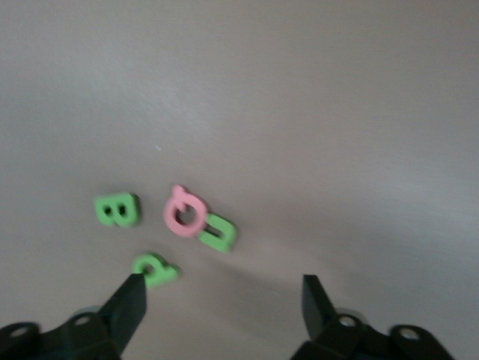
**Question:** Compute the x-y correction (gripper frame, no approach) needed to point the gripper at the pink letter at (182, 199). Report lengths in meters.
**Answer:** Left: 0.035m and up: 0.045m.

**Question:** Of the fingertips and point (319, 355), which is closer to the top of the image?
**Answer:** The fingertips.

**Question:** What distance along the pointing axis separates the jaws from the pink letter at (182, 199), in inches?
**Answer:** 2.4in.

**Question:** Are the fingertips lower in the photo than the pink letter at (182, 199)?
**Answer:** Yes.

